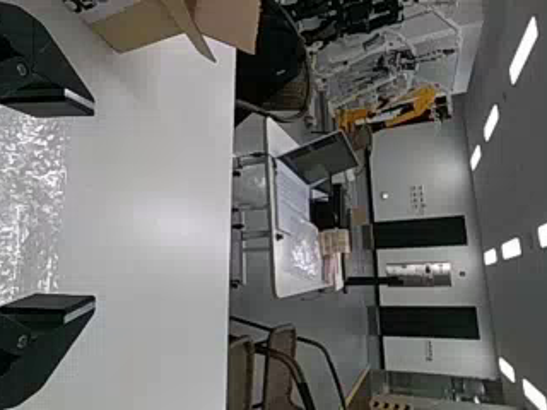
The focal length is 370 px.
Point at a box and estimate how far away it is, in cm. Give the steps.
Position in the image: (135, 23)
Endpoints: (94, 30), (257, 30)
Span in pixels = 257 - 94 = 163 px
Physical span ~ 17.3 cm
Depth = focal length * physical span / span in pixels = 370 * 17.3 / 163 = 39.3 cm
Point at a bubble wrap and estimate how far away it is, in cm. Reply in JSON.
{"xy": [4, 146], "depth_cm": 29.7}
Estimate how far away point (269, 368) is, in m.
1.668
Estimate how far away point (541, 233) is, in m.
4.787
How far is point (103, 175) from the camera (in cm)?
39.5
